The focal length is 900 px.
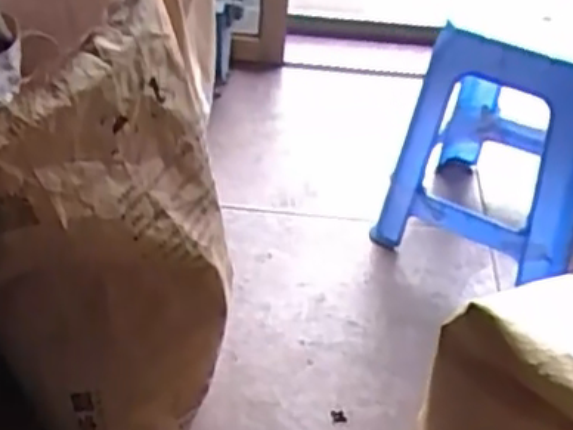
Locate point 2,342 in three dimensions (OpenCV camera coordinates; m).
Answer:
(-0.364, 0.163, 1.137)

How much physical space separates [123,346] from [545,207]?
862 millimetres

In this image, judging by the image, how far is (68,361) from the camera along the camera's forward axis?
44.67 inches

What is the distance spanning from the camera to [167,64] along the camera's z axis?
39.70 inches

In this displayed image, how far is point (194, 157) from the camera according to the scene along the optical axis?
42.91 inches

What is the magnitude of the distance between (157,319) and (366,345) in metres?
0.527

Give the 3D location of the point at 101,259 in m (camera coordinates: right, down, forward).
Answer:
(-0.215, 0.051, 1.037)

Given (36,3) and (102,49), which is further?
(36,3)

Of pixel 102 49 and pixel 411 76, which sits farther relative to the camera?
pixel 411 76

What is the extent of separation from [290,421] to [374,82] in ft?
3.441

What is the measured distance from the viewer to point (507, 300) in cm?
111.8

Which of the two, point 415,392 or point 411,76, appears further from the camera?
point 411,76

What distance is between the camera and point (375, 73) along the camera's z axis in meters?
2.160

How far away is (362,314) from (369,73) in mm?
790

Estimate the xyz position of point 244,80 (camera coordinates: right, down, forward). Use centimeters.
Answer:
(-9.1, -28.9, 195.0)

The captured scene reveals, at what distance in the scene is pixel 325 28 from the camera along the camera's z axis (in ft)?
7.606

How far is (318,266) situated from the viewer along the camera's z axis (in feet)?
5.238

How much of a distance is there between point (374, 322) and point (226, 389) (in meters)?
0.295

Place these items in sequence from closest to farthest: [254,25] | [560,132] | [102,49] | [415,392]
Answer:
[102,49] → [415,392] → [560,132] → [254,25]

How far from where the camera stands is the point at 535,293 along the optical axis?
1136 millimetres

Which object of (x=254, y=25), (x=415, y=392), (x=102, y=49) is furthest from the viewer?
(x=254, y=25)

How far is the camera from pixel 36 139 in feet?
2.920

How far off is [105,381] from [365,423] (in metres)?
0.433
